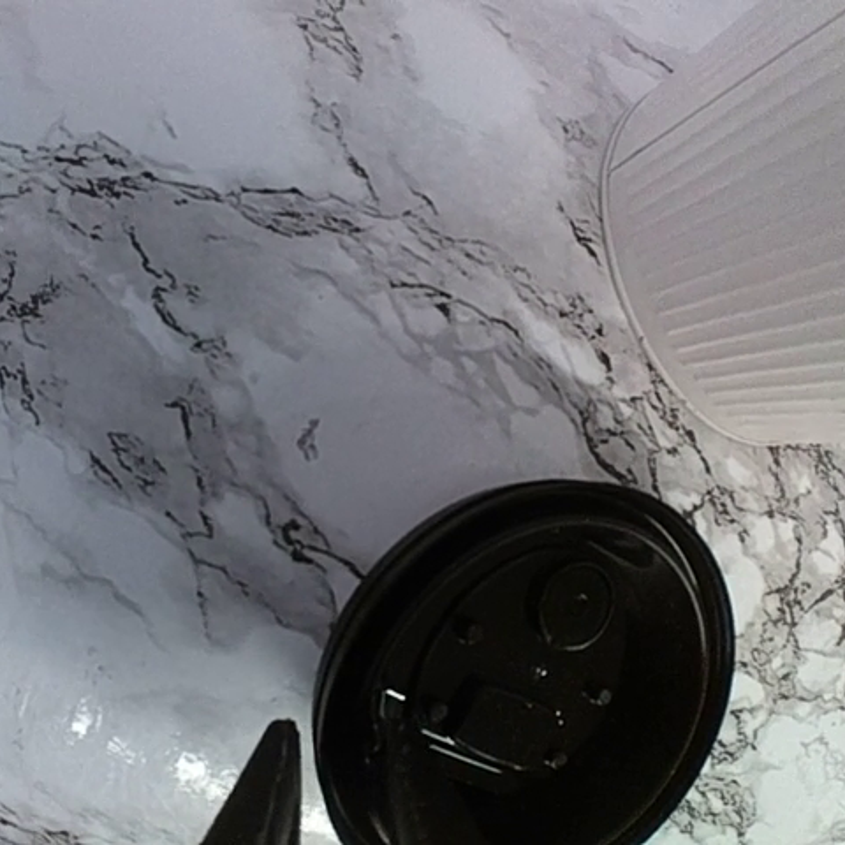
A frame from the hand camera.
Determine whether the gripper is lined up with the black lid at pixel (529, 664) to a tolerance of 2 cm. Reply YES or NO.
NO.
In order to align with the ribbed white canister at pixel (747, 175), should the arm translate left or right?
Right.
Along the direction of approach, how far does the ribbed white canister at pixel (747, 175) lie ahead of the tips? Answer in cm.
2.9 cm.
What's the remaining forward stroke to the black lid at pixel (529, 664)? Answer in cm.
1.7 cm.
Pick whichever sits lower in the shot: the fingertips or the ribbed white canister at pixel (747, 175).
The fingertips.
